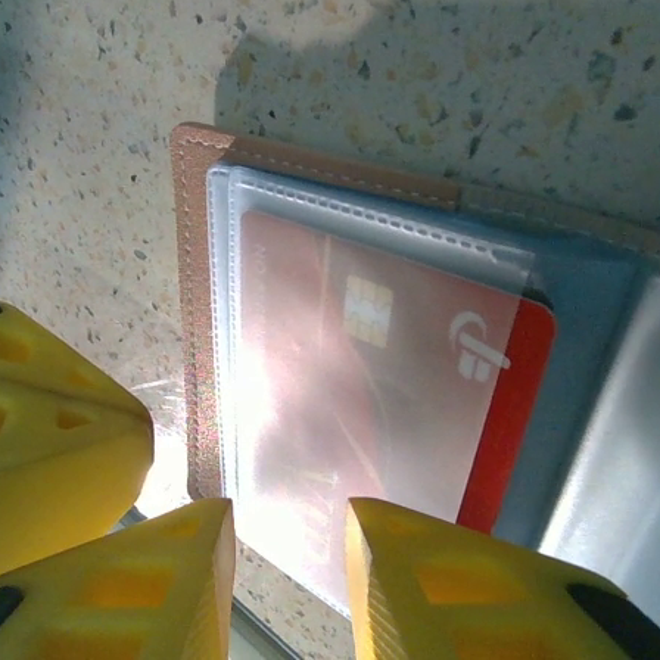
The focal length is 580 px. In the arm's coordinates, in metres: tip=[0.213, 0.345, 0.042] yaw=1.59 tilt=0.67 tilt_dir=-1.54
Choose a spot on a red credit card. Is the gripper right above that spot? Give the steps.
Red credit card: pixel (388, 371)
Spot straight below the gripper: (354, 461)
Gap right in the picture ≈ 0.005 m
Gap up in the picture ≈ 0.022 m
Picture right, in the arm's axes = (cos(yaw), sin(yaw)) = (cos(1.59), sin(1.59)) = (-0.019, 1.000)
Picture up, in the arm's axes = (-sin(yaw), cos(yaw)) = (-1.000, -0.019)
Move = gap right * picture right + gap up * picture up = 0.005 * (-0.019, 1.000) + 0.022 * (-1.000, -0.019) = (-0.022, 0.005) m
Goal = tip + move = (0.213, 0.345) + (-0.022, 0.005) = (0.191, 0.350) m
Length of the move = sqrt((-0.022)^2 + 0.005^2) = 0.023 m
Lined up (within 0.02 m)? 0.023 >= 0.02, so no
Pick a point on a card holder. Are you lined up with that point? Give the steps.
Card holder: pixel (626, 486)
Spot straight below the gripper: (354, 461)
Gap right in the picture ≈ 0.041 m
Gap up in the picture ≈ 0.015 m (measured in the arm's xy plane; from this camera angle, the point appears below the landing spot)
Picture right, in the arm's axes = (cos(yaw), sin(yaw)) = (cos(1.59), sin(1.59)) = (-0.019, 1.000)
Picture up, in the arm's axes = (-sin(yaw), cos(yaw)) = (-1.000, -0.019)
Move = gap right * picture right + gap up * picture up = 0.041 * (-0.019, 1.000) + 0.015 * (-1.000, -0.019) = (-0.016, 0.041) m
Goal = tip + move = (0.213, 0.345) + (-0.016, 0.041) = (0.197, 0.386) m
Length of the move = sqrt((-0.016)^2 + 0.041^2) = 0.044 m
Lined up (within 0.02 m)? 0.044 >= 0.02, so no
